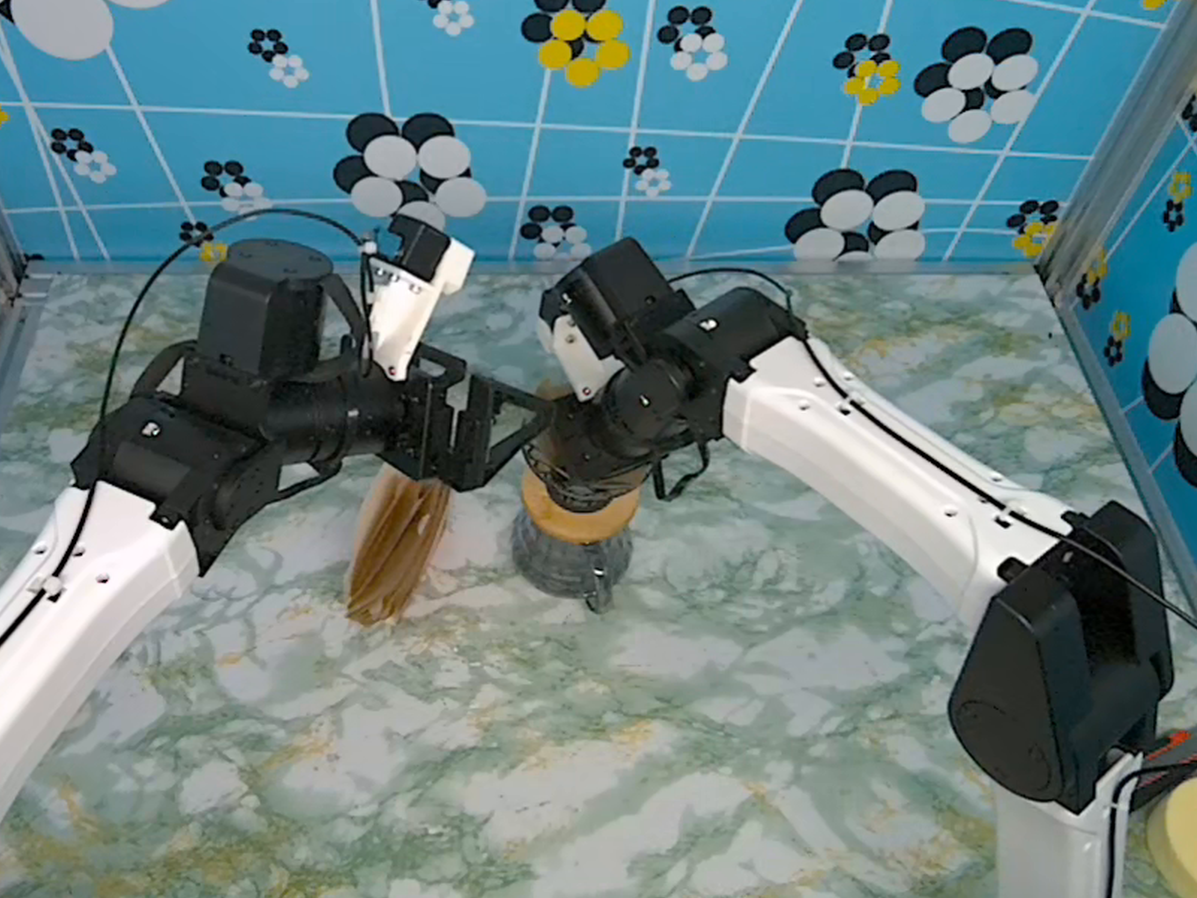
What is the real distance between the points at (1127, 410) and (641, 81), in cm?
61.9
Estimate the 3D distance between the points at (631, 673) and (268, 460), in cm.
49.4
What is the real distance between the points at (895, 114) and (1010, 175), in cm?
16.1
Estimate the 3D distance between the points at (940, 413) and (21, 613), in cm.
92.6
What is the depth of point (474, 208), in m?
1.221
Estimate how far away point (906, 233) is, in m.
1.242
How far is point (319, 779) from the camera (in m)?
0.879
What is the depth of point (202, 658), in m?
0.940
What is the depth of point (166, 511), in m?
0.510
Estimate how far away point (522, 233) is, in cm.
124.7
